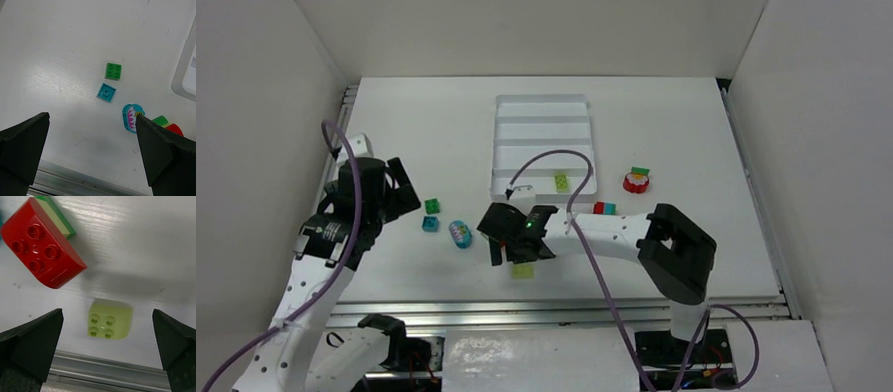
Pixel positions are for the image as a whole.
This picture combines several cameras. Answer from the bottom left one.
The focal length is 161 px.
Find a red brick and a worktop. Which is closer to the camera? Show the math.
Red brick: at (40, 243), depth ≈ 10.7 cm
Worktop: at (183, 257), depth ≈ 15.9 cm
Comparison: 10.7 < 15.9
Answer: red brick
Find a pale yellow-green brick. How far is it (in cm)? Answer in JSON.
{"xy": [109, 324], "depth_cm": 16.9}
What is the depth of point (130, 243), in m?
0.16
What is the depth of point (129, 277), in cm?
17.0
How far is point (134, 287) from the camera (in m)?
0.17
